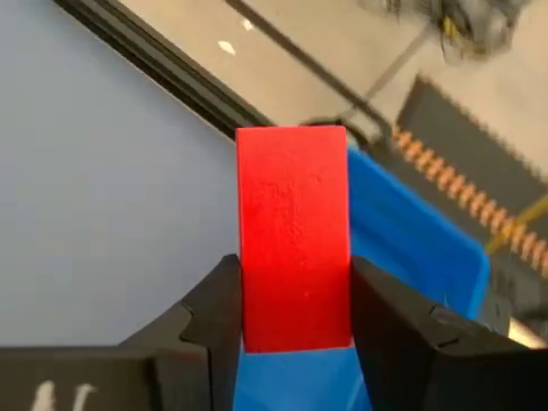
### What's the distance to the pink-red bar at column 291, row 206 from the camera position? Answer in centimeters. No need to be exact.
10

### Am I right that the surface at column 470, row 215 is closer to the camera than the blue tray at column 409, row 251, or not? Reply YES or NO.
NO

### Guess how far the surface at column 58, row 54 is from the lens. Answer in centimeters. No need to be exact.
23

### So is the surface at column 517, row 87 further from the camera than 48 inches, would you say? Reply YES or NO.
YES

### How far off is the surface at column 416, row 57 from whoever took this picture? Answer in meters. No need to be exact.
1.91

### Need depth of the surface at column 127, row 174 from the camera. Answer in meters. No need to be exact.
0.22

